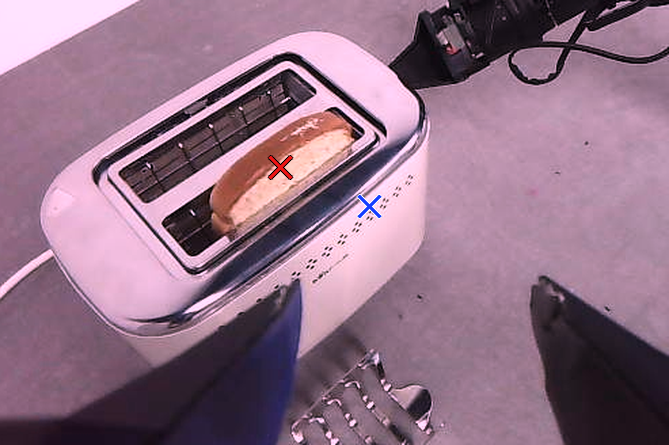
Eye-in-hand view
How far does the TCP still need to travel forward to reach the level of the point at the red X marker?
23.5 cm
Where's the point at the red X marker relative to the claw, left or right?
Left
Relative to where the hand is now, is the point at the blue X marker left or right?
Left
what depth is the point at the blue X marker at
42.2 cm
